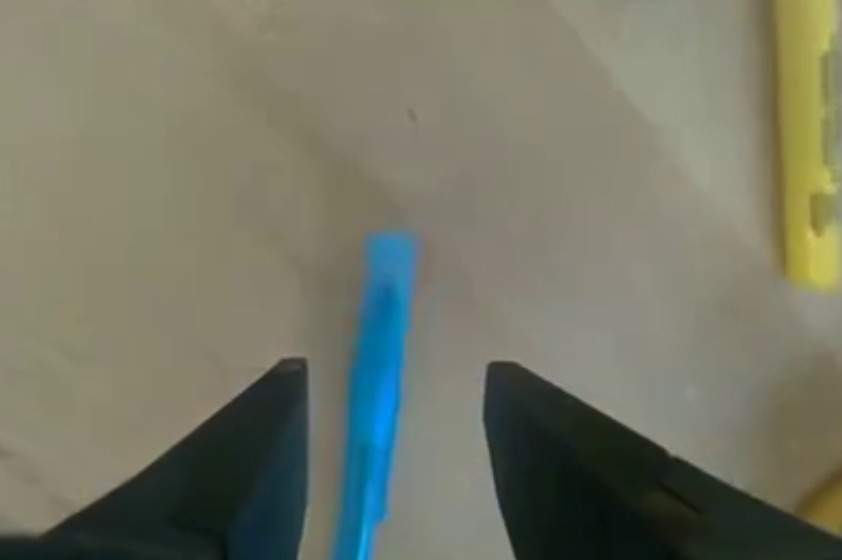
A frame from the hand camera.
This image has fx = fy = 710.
In the pointing direction, the distance still to close between the jaws and the blue pen at (379, 392) is 29 millimeters.
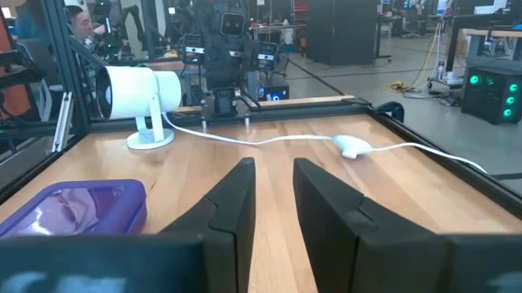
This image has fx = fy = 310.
In the pointing direction, the distance still to close between the jaws and the box at (63, 214) is 195 millimeters.
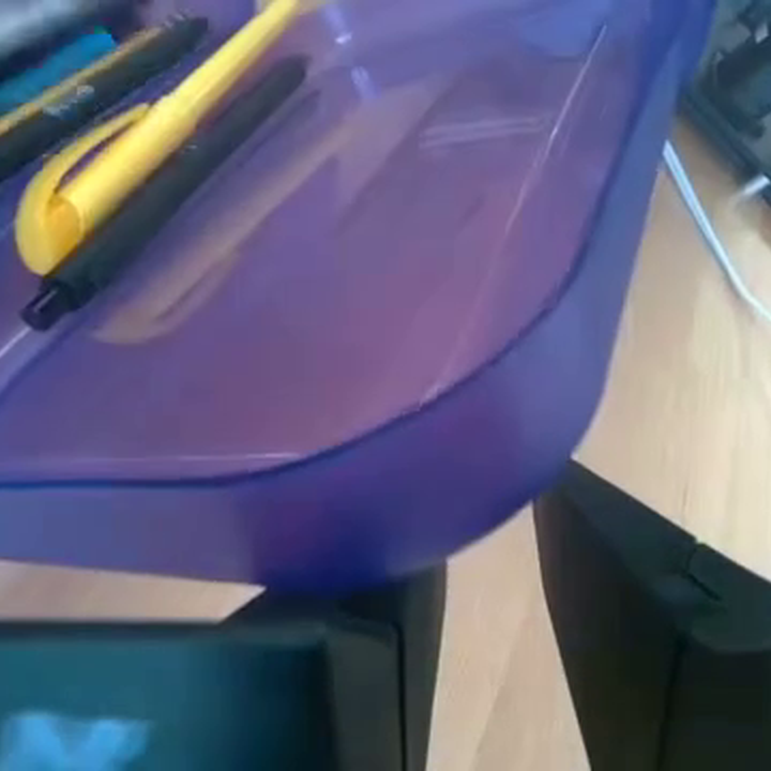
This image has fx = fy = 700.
In the pointing direction, the distance still to close between the jaws and the yellow pen at (142, 140) is 94 millimeters.
